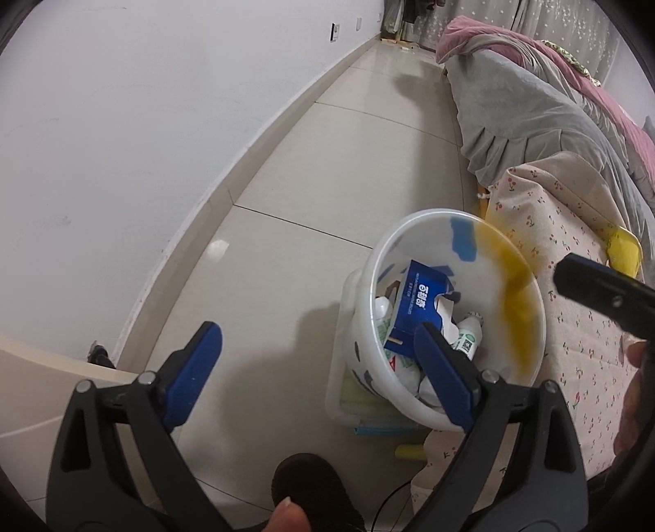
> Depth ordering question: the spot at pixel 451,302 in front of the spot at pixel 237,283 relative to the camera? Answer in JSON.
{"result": true}
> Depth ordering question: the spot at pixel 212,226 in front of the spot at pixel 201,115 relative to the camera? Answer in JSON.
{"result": false}
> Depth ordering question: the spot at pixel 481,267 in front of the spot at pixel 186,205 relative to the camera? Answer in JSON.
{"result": true}
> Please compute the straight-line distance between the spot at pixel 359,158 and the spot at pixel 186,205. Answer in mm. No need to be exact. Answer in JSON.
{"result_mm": 490}
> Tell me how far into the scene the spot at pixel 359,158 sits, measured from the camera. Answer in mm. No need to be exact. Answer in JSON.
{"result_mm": 688}
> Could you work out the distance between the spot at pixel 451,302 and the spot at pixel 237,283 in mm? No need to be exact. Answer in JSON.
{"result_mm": 391}
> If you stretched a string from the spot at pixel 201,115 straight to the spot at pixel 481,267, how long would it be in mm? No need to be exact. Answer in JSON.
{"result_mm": 492}
